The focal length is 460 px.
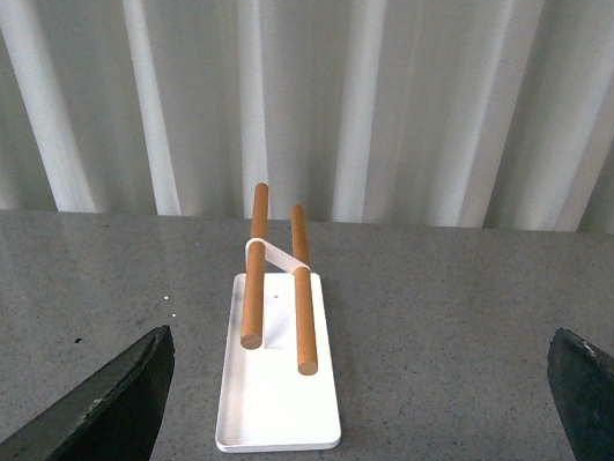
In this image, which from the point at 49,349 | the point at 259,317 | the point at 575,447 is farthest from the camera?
the point at 49,349

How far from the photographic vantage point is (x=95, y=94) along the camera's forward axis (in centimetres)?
67.2

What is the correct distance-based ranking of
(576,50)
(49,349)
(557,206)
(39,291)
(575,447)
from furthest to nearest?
1. (557,206)
2. (576,50)
3. (39,291)
4. (49,349)
5. (575,447)

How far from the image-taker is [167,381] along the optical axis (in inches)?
3.84

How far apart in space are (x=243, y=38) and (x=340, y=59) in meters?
0.13

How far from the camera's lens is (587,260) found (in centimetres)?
66.8

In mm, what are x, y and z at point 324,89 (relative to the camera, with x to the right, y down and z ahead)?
(25, -198, 655)

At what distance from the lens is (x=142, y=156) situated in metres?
0.72

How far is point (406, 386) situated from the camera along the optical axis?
1.459 feet

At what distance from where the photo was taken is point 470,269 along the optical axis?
0.63 m

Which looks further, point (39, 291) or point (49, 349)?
point (39, 291)

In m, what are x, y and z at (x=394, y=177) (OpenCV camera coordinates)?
(0.136, -0.082, 0.716)

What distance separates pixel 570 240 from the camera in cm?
71.9

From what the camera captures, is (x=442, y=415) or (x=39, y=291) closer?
(x=442, y=415)

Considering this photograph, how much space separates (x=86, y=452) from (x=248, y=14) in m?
0.59

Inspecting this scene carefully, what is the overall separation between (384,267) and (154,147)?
372 mm

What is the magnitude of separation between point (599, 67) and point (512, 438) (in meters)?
0.49

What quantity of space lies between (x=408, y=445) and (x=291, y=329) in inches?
6.90

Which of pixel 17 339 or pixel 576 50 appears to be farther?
pixel 576 50

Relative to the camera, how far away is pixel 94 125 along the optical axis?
689 millimetres

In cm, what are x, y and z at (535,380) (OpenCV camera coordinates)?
(23.4, 15.3, 45.8)

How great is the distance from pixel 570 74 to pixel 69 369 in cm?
71.4

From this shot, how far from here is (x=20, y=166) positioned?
0.74 metres
